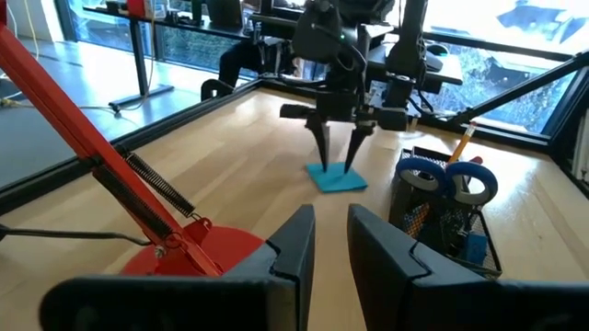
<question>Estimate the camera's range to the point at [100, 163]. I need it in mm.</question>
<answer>About 191 mm</answer>
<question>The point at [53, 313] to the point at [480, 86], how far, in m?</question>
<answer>About 3.418 m</answer>
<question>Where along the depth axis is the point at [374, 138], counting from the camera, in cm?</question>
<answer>About 62.3 cm</answer>
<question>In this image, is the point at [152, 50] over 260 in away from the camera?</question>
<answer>No</answer>
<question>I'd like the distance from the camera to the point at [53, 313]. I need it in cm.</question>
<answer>About 3.7 cm</answer>
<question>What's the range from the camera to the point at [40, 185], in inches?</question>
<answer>About 13.8 in</answer>
